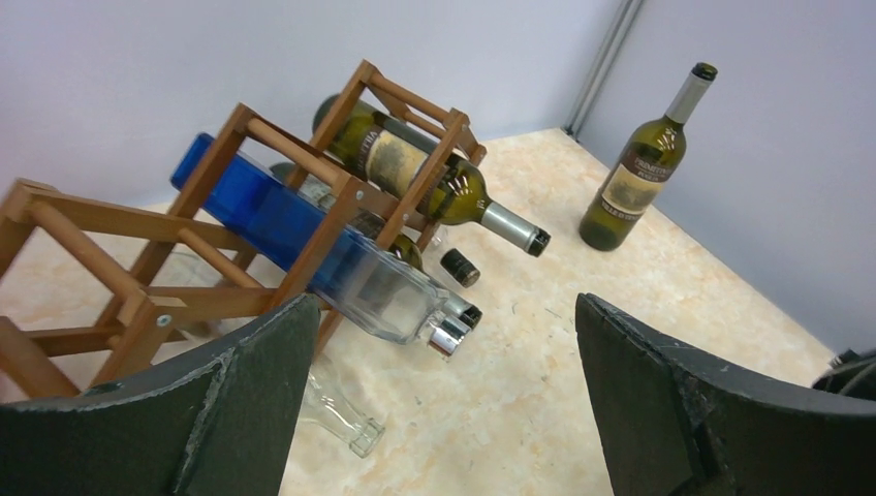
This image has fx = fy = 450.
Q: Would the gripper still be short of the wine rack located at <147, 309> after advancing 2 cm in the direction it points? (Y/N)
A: Y.
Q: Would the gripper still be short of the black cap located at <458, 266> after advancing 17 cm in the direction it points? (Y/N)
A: Y.
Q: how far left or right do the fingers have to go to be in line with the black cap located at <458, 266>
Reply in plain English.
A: Something like 1.5 cm to the right.
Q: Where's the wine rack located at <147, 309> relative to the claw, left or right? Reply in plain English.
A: The answer is left.
